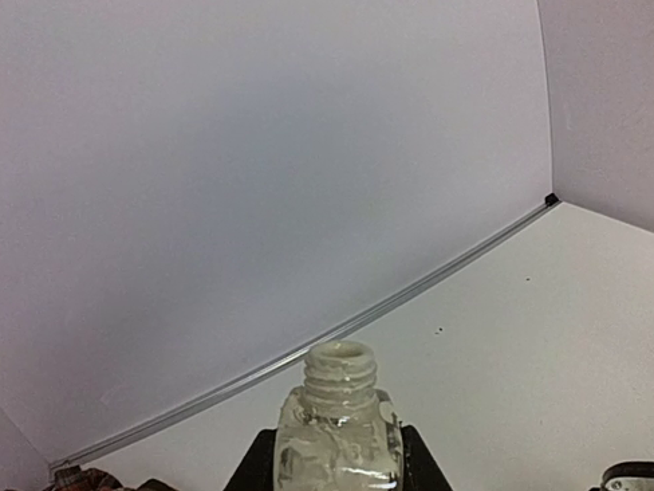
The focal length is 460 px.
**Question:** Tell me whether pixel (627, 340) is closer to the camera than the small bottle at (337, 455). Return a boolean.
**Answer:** False

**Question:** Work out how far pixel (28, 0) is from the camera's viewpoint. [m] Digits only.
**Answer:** 0.407

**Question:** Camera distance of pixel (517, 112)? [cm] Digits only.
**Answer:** 82.5

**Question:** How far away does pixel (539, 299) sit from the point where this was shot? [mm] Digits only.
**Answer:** 681

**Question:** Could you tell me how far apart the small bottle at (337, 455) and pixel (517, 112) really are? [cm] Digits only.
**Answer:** 89.0

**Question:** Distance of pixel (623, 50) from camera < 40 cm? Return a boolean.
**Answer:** False

